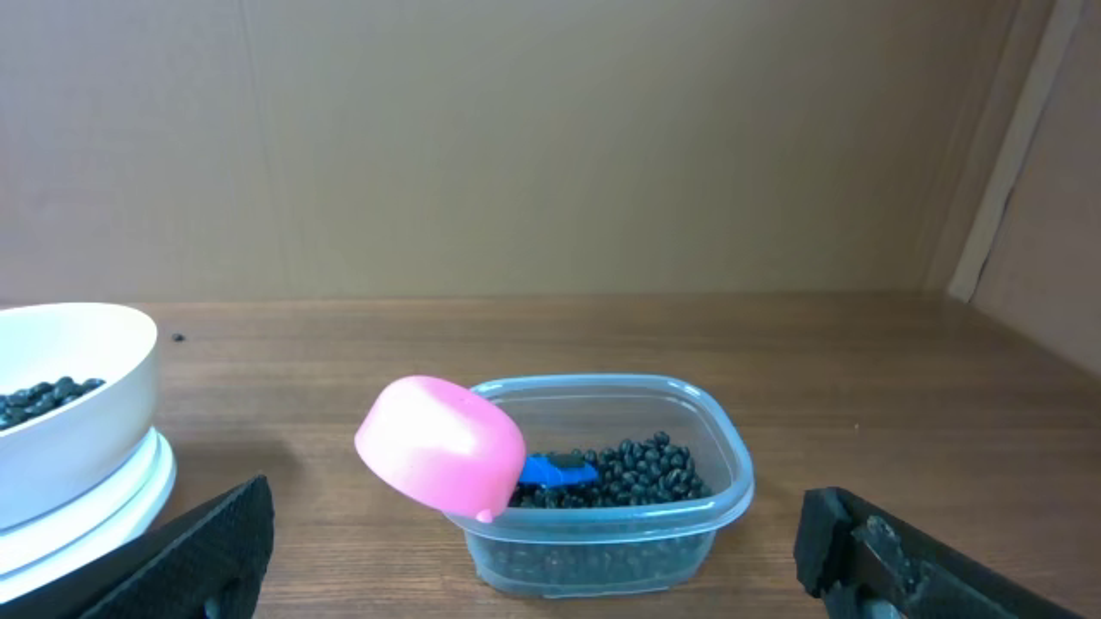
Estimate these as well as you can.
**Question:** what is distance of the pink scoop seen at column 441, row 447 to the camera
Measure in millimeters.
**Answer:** 217 mm.

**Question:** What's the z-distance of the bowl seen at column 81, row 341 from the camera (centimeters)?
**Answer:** 36.9 cm.

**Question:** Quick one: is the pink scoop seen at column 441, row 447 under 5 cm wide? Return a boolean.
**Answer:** False

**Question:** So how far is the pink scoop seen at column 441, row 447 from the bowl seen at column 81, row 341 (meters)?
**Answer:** 0.311 m.

